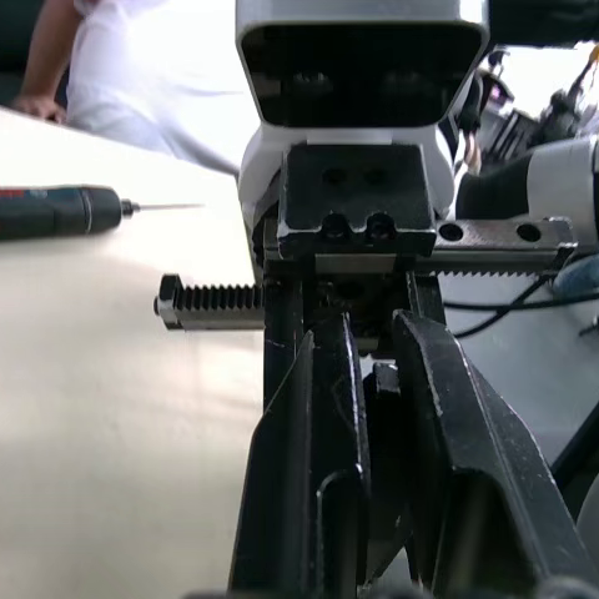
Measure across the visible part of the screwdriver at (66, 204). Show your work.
Actual span ≈ 3.7 cm
Edges: (66, 187), (68, 235)
Span in pixels = √((68 − 66)² + (235 − 187)²) = 48 px
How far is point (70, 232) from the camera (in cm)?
38.1
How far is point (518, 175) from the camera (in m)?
0.31
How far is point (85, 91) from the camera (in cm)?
73.9
